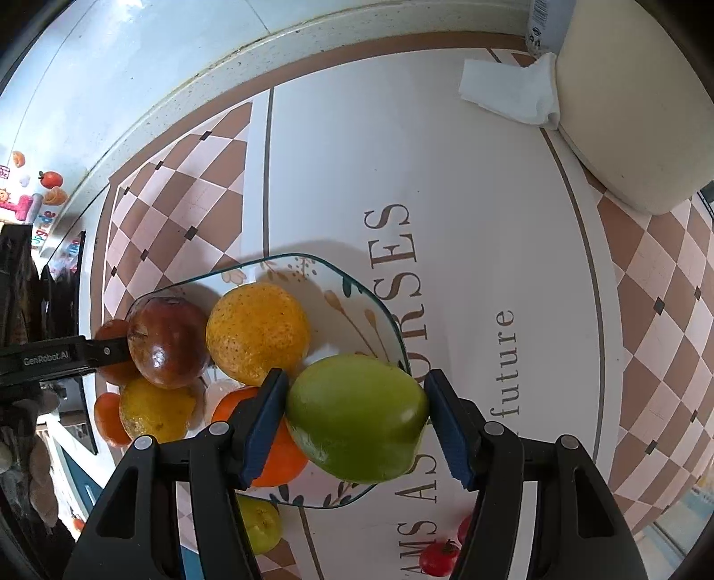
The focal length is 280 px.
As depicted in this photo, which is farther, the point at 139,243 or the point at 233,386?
the point at 139,243

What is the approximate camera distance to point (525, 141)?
0.492 feet

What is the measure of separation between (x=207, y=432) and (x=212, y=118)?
0.319 metres

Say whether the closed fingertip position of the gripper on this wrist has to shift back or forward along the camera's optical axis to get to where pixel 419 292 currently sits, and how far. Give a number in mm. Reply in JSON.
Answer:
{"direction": "forward", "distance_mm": 33}

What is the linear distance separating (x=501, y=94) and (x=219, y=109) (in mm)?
288

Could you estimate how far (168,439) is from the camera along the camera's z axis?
144mm

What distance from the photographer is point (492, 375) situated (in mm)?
147

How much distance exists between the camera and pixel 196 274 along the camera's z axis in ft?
0.683

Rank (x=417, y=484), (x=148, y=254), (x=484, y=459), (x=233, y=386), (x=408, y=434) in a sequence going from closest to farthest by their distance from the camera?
(x=484, y=459) → (x=408, y=434) → (x=417, y=484) → (x=233, y=386) → (x=148, y=254)

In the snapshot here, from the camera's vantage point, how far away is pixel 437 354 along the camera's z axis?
15.7 cm

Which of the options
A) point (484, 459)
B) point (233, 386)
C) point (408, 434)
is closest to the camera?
point (484, 459)

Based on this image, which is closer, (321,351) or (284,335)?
(284,335)

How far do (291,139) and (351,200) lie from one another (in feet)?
0.282

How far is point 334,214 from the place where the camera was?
180mm

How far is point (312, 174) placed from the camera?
18.8 cm

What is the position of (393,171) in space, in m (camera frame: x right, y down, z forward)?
(0.027, -0.091, 0.173)

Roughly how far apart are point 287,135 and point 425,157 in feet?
0.389

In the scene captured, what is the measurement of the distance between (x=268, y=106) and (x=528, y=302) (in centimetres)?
27.7

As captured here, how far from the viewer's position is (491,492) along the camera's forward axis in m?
0.047

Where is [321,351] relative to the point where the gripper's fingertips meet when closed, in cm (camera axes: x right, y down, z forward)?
(-2.1, -0.7, 3.6)

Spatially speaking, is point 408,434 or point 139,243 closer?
point 408,434

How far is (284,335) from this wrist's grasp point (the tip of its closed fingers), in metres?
0.041

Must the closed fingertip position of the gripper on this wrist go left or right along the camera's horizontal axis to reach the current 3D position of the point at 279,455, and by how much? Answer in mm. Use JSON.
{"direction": "left", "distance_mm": 41}

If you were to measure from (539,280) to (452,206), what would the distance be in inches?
2.87

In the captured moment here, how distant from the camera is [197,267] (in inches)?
8.21

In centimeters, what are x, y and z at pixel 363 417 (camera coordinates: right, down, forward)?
(0.3, 3.8, 8.7)

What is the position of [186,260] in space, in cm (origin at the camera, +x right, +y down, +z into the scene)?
(-15.1, -3.8, 21.3)
